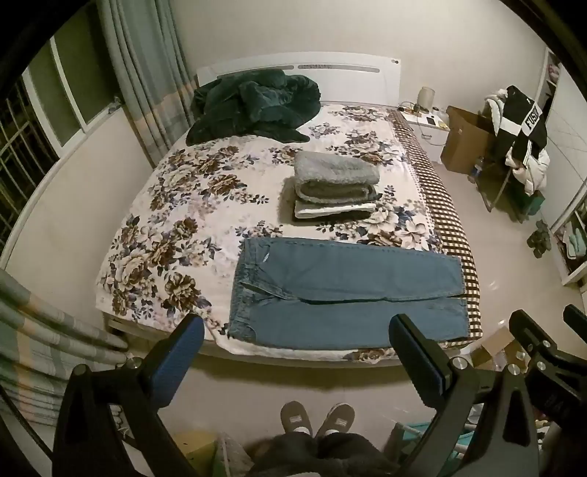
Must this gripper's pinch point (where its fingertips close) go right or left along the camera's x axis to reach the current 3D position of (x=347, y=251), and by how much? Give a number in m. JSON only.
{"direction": "right", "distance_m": 0.183}

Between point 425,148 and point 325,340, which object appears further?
point 425,148

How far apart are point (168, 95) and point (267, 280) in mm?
1785

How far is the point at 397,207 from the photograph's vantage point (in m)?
0.87

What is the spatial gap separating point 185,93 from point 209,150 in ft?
3.16

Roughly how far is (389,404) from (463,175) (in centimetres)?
215.8

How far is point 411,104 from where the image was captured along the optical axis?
1.55 metres

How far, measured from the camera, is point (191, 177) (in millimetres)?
1087

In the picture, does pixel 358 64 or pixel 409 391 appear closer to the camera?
pixel 409 391

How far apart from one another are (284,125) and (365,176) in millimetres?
810

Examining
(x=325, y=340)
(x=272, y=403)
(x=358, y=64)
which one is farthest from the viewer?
(x=358, y=64)

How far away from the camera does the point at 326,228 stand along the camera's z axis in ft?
2.73

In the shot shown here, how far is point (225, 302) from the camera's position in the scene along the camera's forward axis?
2.293 feet

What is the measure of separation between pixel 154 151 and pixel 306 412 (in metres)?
1.95

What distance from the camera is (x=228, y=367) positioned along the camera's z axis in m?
1.01

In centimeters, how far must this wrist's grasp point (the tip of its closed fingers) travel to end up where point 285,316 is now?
56.8

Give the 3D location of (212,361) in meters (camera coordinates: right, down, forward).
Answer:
(-0.445, 0.608, 1.029)

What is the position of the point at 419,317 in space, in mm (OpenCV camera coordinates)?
(405, 230, 626)

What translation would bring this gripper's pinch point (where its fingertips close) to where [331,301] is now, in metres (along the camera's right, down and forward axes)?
(0.113, 0.134, 0.554)

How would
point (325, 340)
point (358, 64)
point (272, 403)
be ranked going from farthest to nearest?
point (358, 64), point (272, 403), point (325, 340)

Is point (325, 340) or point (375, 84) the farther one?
point (375, 84)

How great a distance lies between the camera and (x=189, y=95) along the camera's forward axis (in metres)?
1.56

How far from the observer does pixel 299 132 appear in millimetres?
1249

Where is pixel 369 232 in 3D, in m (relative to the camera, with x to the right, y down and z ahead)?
(0.278, -0.056, 0.809)

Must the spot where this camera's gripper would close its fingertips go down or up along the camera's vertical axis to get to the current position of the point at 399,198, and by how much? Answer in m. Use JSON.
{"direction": "up", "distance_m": 0.255}

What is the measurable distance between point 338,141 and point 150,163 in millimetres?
1409

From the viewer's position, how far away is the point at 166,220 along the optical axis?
3.032 ft
